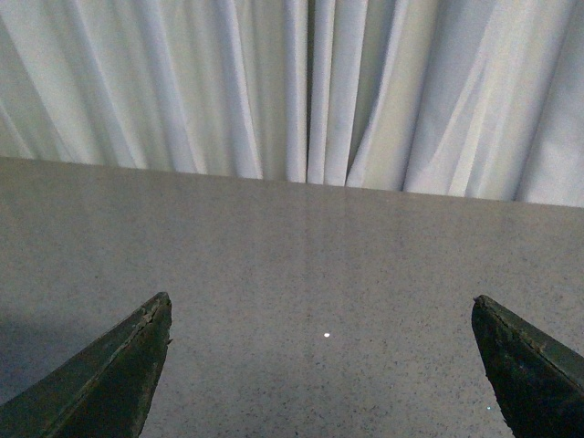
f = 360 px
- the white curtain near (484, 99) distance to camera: 50.6 centimetres
